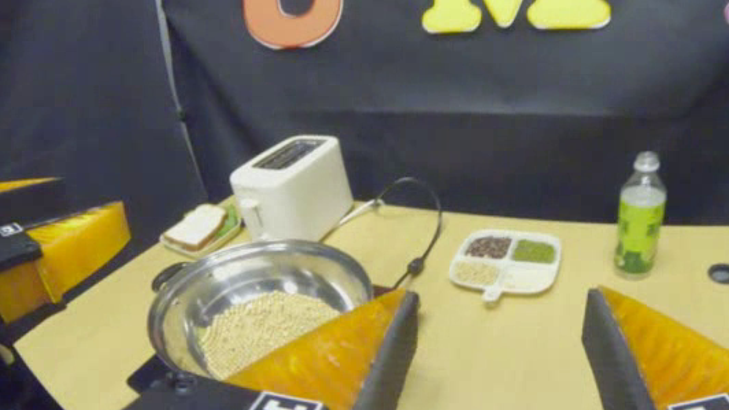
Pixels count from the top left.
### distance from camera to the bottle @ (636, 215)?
0.495 m

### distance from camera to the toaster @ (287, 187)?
0.718 m

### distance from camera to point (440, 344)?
0.546 m

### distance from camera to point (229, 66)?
1.015 m

